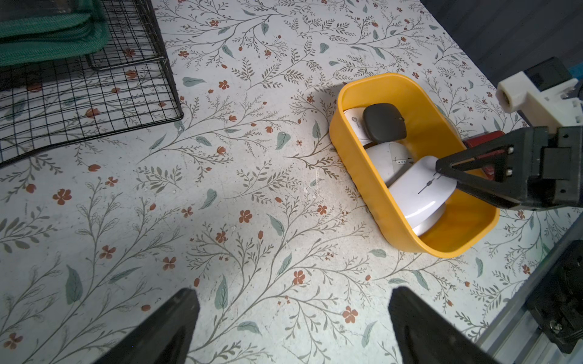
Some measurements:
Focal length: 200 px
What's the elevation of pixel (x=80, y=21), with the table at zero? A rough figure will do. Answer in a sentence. Its height is 116 mm.
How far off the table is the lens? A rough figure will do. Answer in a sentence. It's 261 mm up.
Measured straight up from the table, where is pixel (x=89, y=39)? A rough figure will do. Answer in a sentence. It's 101 mm up.
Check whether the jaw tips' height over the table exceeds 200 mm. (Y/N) N
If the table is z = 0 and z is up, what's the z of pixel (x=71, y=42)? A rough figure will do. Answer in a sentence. It's 102 mm up.
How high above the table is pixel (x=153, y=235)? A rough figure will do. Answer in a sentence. Its height is 0 mm.
